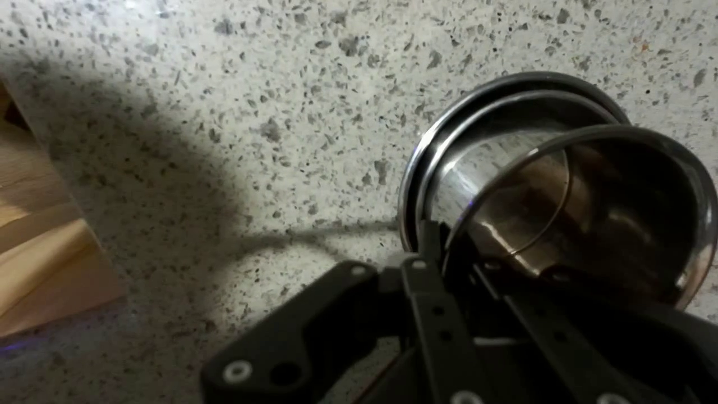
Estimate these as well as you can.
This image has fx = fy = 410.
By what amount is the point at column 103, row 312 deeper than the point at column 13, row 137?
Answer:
Approximately 0.031 m
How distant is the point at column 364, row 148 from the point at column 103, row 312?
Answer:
Approximately 0.175 m
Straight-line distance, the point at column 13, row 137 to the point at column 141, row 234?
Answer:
Approximately 0.075 m
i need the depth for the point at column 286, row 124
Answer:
Approximately 0.214 m
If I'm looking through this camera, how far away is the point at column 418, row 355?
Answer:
Approximately 0.086 m
